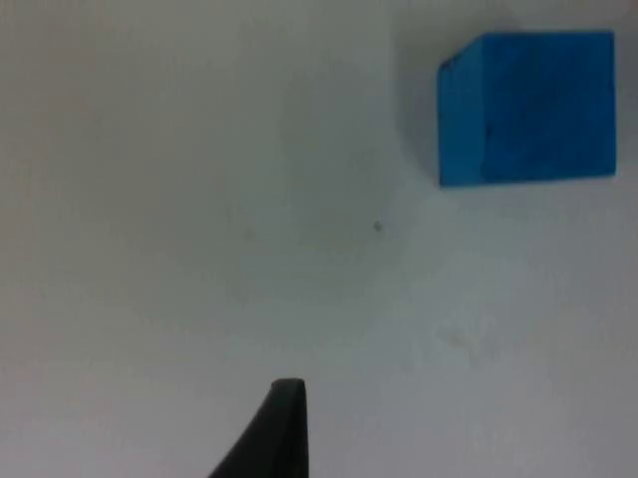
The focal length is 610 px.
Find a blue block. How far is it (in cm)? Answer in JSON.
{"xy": [528, 99], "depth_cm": 20.3}
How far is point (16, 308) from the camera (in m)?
0.236
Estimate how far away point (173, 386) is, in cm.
24.6
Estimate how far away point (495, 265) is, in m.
0.267
